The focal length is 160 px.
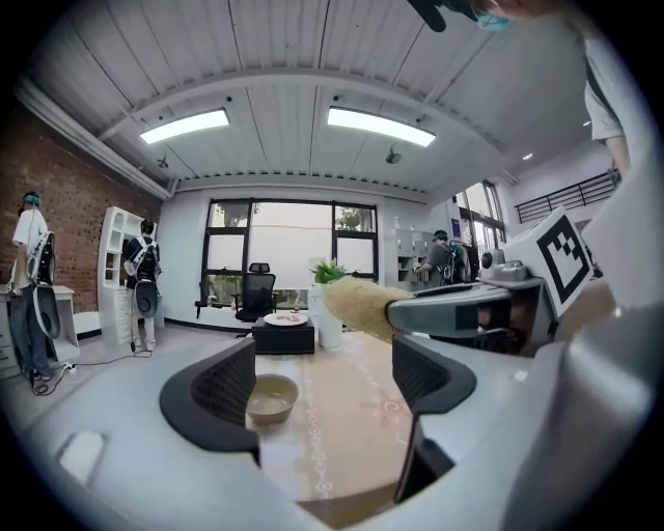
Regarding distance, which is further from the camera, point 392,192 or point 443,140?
point 392,192

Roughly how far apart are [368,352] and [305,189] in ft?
10.57

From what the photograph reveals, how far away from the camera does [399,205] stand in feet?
10.99

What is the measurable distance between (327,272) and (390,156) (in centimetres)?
208.6

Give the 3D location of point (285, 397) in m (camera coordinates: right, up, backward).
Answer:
(-0.084, -0.276, -0.250)

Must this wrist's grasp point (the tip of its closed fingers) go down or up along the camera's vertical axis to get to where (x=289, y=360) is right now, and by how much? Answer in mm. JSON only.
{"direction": "down", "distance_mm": 265}

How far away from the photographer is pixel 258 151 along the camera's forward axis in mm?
2153

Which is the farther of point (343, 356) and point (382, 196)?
point (382, 196)

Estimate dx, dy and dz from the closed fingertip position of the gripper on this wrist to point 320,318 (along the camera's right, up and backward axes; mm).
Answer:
(-37, -169, -468)

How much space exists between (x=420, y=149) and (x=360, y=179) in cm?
133.4

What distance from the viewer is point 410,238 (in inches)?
107.30

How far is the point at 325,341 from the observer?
0.55 m

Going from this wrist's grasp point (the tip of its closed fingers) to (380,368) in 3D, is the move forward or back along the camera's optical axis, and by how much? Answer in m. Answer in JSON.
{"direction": "forward", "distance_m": 0.283}

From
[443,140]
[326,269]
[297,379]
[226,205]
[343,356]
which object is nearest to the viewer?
[297,379]

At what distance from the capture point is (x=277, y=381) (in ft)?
0.90

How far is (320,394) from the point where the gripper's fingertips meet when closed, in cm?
31.4

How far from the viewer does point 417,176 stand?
2733 mm

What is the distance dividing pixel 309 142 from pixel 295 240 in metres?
1.85

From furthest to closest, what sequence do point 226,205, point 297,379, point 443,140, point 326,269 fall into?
point 226,205, point 443,140, point 326,269, point 297,379

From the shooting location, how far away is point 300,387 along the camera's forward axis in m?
0.32

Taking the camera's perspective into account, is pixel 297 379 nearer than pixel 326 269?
Yes

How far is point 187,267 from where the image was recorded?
8.472 feet

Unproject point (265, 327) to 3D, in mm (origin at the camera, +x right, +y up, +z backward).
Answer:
(-207, -220, -475)

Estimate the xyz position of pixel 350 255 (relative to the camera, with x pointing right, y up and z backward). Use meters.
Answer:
(0.486, 0.123, -3.334)

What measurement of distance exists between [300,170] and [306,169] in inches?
4.91

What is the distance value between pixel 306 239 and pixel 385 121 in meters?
2.46

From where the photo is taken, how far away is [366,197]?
10.687ft
